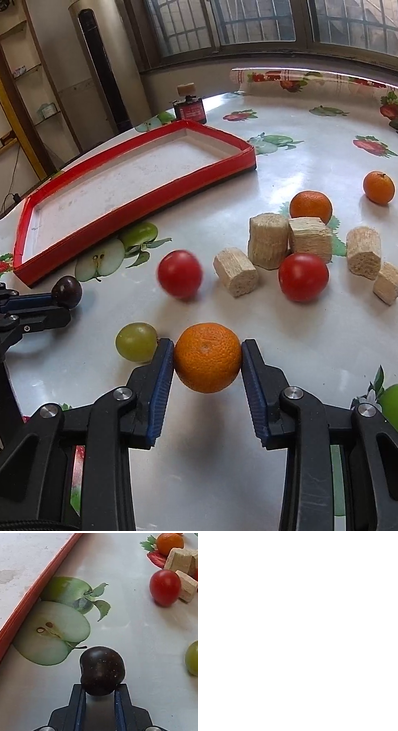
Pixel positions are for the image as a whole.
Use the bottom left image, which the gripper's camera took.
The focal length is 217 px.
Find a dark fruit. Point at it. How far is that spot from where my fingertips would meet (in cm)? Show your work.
Where the fingertips would meet: at (98, 691), depth ≈ 13.1 cm
Dark fruit: at (102, 666), depth ≈ 11.3 cm
Forward = object depth − fingertip depth = 11.3 − 13.1 = -1.8 cm
Right of the fingertips ≈ 0.2 cm
Down from the fingertips ≈ -1.8 cm
Total distance = √(forward² + right² + down²) = √((-1.8)² + 0.2² + (-1.8)²) = 2.6 cm
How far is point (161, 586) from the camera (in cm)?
18.3
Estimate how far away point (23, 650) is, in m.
0.141
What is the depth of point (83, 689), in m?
0.114
